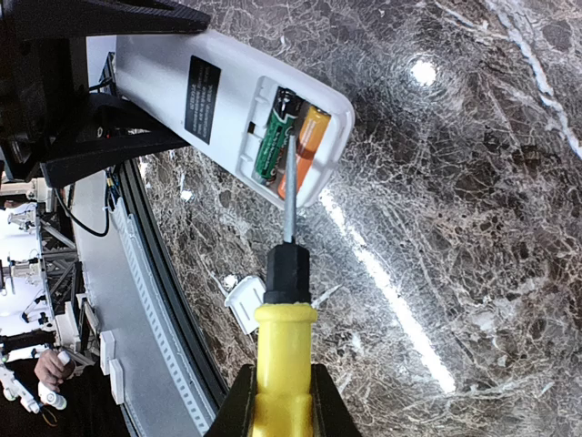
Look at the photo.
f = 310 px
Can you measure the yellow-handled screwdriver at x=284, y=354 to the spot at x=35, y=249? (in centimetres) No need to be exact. Somewhere around 384 cm.
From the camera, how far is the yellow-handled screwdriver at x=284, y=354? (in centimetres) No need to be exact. It's 8 cm away.
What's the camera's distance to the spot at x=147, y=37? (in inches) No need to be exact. The camera is 5 in from the spot at x=147, y=37.
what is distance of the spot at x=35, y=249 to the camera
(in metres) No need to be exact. The spot at x=35, y=249 sits about 2.73 m away.
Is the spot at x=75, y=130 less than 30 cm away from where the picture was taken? Yes.
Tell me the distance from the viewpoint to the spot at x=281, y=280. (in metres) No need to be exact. That's 0.09 m.
